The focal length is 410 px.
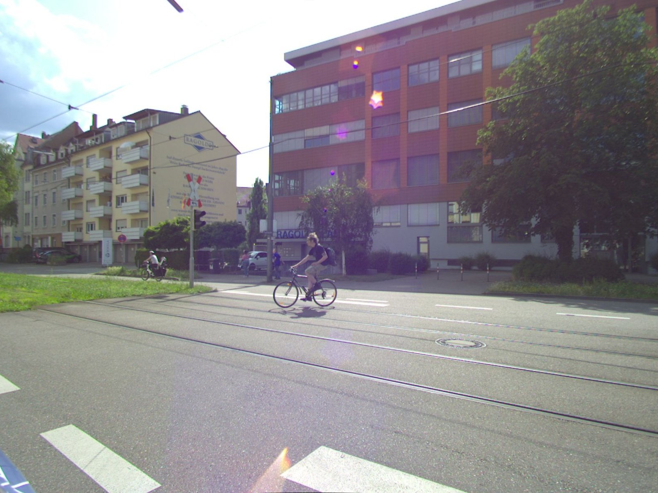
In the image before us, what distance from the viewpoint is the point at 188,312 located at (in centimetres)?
994

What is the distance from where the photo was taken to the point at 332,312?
33.4 ft

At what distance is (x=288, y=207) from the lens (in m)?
44.4

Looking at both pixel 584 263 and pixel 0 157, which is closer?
pixel 584 263

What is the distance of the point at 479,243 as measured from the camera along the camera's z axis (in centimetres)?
3527

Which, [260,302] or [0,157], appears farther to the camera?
[0,157]

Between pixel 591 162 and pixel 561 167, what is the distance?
3.68 feet

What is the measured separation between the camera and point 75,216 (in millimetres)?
52311

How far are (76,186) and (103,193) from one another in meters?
11.5

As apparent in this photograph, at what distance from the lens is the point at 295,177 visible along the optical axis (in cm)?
4424

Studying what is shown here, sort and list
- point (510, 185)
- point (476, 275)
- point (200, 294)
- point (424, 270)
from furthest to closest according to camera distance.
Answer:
point (424, 270)
point (476, 275)
point (510, 185)
point (200, 294)

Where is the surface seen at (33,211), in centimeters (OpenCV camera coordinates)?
(-4636, -528, 6240)

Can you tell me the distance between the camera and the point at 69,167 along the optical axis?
5522cm

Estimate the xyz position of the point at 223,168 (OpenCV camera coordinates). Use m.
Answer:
(-13.50, -9.70, 52.10)

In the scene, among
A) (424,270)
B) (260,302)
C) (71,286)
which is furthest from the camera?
(424,270)

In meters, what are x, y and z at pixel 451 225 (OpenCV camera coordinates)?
(10.65, -1.76, 36.30)

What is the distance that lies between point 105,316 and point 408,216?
31.8 m

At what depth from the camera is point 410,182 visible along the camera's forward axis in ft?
125

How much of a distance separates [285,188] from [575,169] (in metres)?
32.4

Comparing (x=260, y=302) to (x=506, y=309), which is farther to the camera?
(x=260, y=302)

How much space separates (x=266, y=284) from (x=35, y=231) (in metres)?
58.6

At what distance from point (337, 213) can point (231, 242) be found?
10.6m

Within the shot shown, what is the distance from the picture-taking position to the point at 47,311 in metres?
10.1
